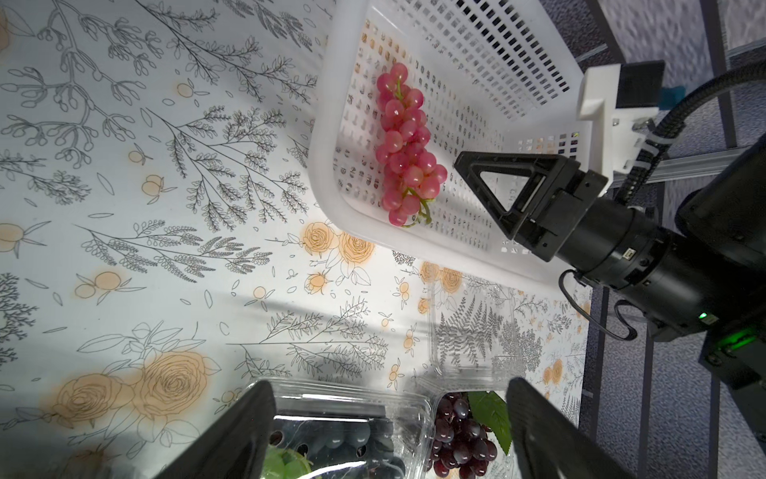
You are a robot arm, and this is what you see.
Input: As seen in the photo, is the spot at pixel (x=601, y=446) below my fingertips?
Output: yes
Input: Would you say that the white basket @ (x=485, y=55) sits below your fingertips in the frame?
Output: no
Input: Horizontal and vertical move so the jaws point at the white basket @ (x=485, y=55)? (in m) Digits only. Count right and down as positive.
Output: (0.114, -0.124)
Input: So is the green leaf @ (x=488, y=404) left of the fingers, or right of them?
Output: right
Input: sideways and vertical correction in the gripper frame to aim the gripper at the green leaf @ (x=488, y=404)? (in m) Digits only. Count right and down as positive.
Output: (0.123, 0.230)
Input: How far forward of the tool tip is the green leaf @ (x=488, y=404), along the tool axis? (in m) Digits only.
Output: 0.145
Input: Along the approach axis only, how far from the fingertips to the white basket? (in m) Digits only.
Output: 0.304
